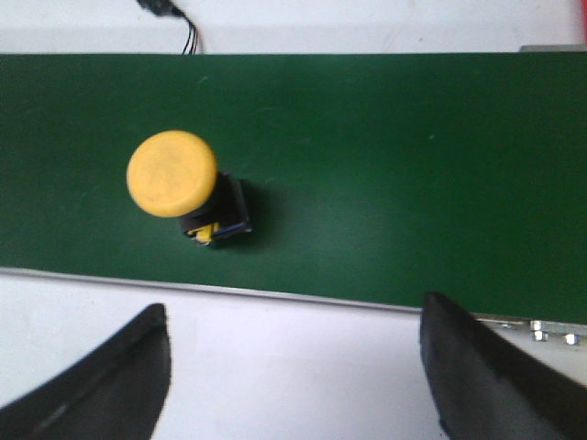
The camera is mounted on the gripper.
Side offset from my fingertips to the yellow button? 2.0 in to the left
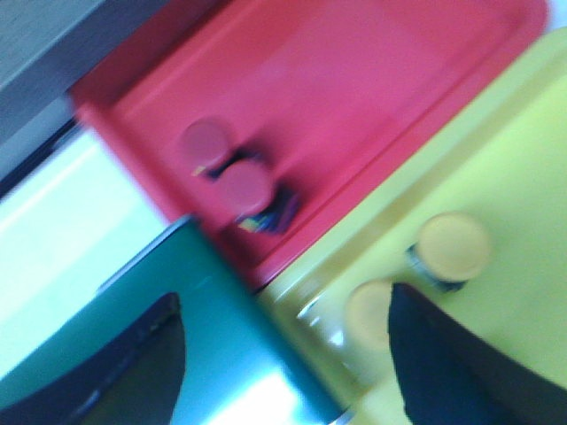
Side offset from my fingertips to the yellow tray located at (494, 166)? 5.9 in to the right
